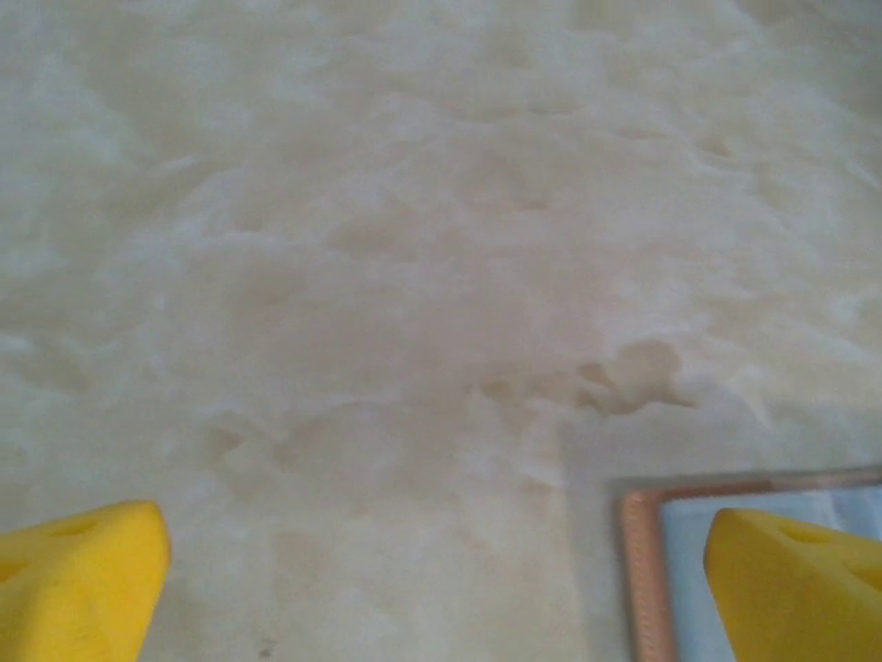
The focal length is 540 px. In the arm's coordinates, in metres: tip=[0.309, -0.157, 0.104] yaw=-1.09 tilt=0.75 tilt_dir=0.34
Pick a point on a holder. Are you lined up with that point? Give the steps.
Holder: pixel (641, 552)
Where the gripper would land, going straight down: (400, 513)
Error right in the image ≈ 0.083 m
Error up in the image ≈ -0.013 m
Image right, in the arm's axes = (cos(yaw), sin(yaw)) = (cos(-1.09), sin(-1.09)) = (0.462, -0.887)
Image up, in the arm's axes = (-sin(yaw), cos(yaw)) = (0.887, 0.462)
Move = error right * image right + error up * image up = 0.083 * (0.462, -0.887) + (-0.013) * (0.887, 0.462) = (0.027, -0.080) m
Target = tip + move = (0.309, -0.157) + (0.027, -0.080) = (0.336, -0.237) m
Distance to move = sqrt(0.027^2 + (-0.080)^2) = 0.084 m
Lined up (within 0.02 m)? 0.084 >= 0.02, so no
